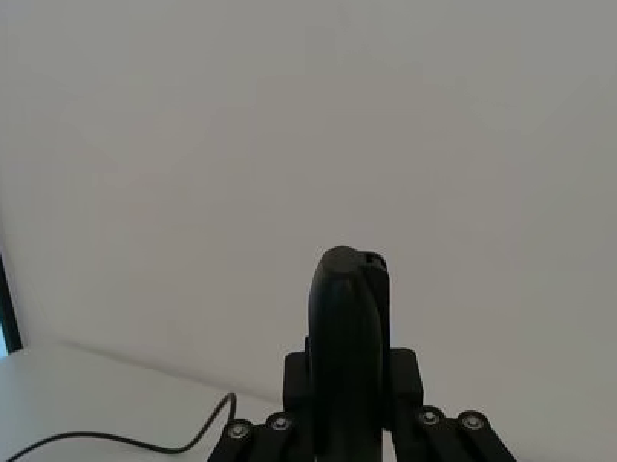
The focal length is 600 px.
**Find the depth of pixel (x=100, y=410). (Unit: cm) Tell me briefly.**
Looks like 60.9 centimetres.

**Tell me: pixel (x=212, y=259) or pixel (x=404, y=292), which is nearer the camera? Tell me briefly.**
It's pixel (x=404, y=292).

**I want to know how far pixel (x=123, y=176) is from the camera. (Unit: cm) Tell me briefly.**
Estimated at 67.5 centimetres.

